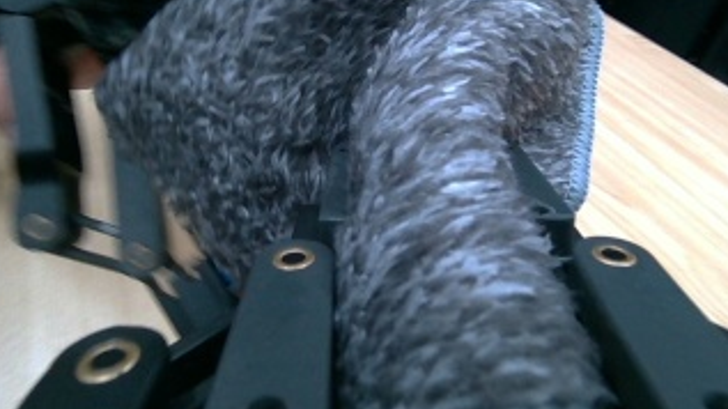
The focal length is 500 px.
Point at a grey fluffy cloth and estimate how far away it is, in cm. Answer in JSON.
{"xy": [386, 33], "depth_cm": 9.4}
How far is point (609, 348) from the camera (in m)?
0.059
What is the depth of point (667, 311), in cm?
6.1
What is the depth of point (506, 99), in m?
0.089
